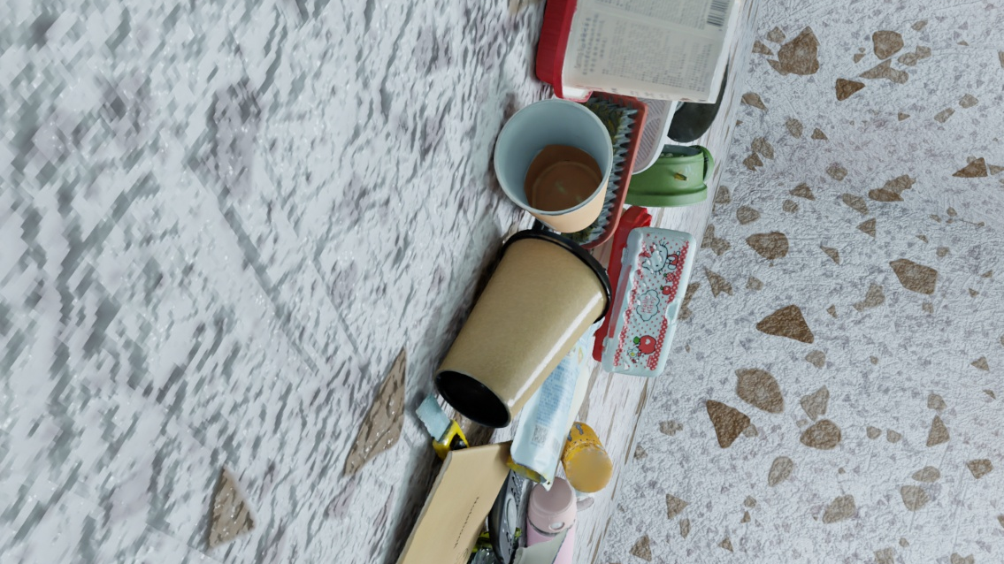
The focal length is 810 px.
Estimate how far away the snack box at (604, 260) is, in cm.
101.8
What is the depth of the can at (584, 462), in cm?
104.9
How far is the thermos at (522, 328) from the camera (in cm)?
58.0
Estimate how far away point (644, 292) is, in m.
0.938
